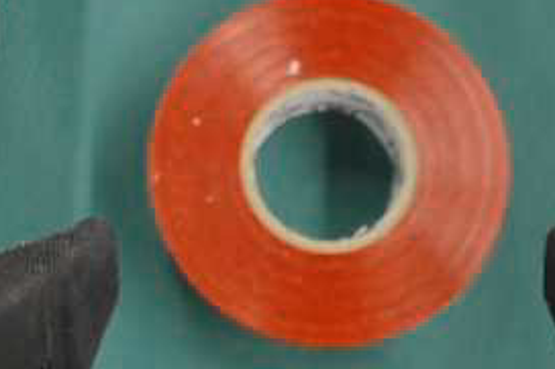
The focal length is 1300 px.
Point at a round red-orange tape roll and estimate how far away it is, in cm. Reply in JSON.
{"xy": [351, 54], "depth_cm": 27.2}
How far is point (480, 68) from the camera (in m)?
0.29
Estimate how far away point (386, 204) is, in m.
0.28
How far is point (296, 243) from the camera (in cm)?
26.3
